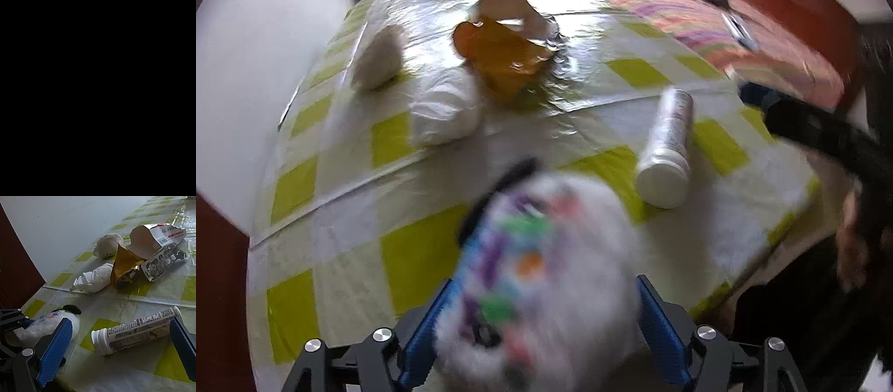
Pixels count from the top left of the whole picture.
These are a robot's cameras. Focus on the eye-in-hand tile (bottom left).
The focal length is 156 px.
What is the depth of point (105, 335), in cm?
16.4
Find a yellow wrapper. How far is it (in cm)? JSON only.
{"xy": [124, 267], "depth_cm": 27.2}
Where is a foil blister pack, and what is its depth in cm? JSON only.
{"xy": [164, 262], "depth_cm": 27.2}
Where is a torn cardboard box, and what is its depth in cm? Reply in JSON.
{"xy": [154, 236], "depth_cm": 27.1}
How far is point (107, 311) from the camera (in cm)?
24.1
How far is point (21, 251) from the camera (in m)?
0.37
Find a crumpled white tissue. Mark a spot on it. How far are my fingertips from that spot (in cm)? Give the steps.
Where the fingertips would meet: pixel (121, 324), depth ≈ 12.9 cm
Crumpled white tissue: pixel (93, 279), depth ≈ 27.3 cm
Ahead = object depth - fingertip depth = 27.3 - 12.9 = 14.4 cm
Right of the fingertips ≈ -4.8 cm
Down from the fingertips ≈ -3.9 cm
Straight-line distance = √(ahead² + right² + down²) = √(14.4² + (-4.8)² + (-3.9)²) = 15.7 cm
